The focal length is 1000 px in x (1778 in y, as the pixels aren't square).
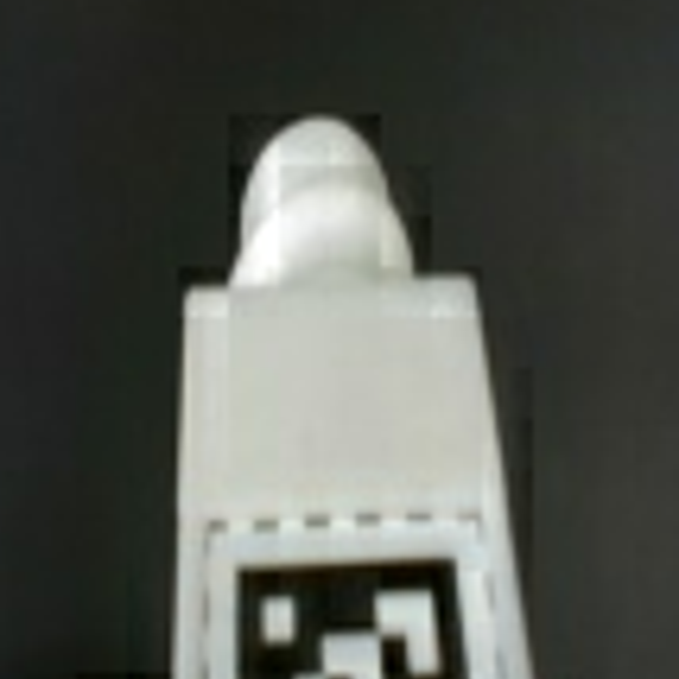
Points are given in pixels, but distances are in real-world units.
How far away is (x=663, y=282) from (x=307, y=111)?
7.6cm

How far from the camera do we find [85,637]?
0.179 meters

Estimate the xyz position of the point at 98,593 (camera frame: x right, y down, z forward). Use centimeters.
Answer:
(-4.4, 2.6, 18.1)

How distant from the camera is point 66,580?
0.180 m

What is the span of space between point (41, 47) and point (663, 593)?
0.136m

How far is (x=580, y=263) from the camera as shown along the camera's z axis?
208 mm

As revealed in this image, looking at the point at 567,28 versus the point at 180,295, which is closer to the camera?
the point at 180,295

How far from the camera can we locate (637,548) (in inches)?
7.92

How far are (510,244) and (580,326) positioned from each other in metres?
0.017

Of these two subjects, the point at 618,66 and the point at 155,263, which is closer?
the point at 155,263

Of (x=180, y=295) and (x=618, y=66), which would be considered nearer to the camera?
(x=180, y=295)

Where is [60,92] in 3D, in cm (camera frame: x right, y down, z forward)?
(-5.4, -2.7, 19.3)

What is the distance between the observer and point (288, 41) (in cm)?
20.4

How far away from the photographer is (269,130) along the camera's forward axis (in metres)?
0.200

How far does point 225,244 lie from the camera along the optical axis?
0.640 ft

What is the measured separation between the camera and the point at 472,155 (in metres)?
0.207

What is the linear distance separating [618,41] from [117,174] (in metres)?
0.106
